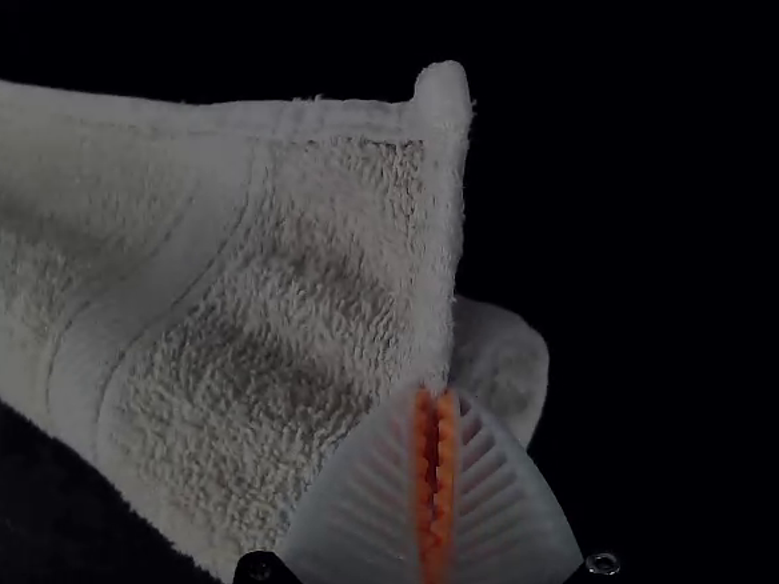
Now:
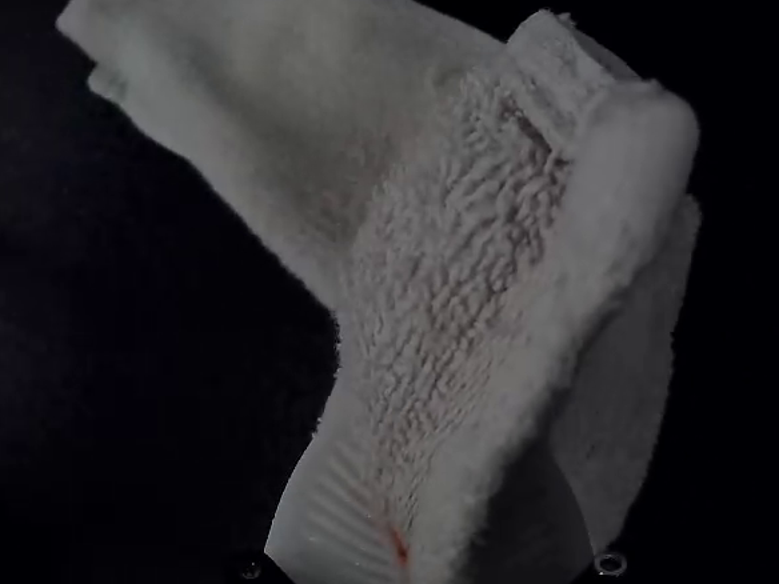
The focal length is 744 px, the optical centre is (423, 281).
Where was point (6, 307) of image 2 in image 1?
out of view
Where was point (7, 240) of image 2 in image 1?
out of view
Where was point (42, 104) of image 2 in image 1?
out of view
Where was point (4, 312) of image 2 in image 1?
out of view
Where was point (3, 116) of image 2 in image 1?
out of view
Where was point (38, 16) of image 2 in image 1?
out of view
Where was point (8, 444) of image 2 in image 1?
out of view
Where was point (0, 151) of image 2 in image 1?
out of view
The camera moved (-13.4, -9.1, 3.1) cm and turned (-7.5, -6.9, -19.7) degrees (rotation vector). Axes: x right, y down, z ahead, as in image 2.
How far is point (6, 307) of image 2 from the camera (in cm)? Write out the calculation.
In image 1: out of view, so can't triangulate
Depth: about 36.0 cm
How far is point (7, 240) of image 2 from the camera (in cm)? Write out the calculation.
In image 1: out of view, so can't triangulate
Depth: about 36.3 cm
